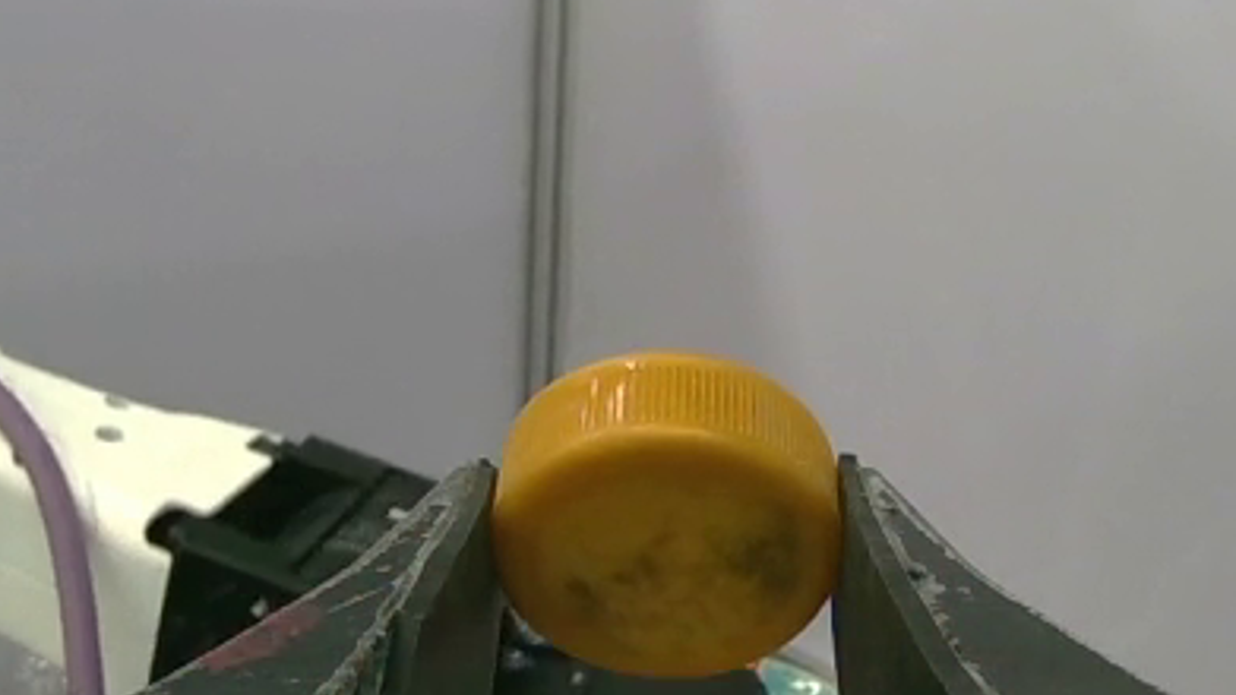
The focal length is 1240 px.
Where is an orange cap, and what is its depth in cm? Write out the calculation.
Position in the image: (665, 491)
Opposite edges: (494, 514), (839, 514)
Size in pixels = 839 − 494 = 345 px
Actual size ≈ 3.6 cm
Depth = focal length × actual size ÷ size in pixels = 1240 × 3.6 ÷ 345 = 12.9 cm
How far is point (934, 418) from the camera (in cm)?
87.1
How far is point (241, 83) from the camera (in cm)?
88.0
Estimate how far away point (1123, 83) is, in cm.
73.6
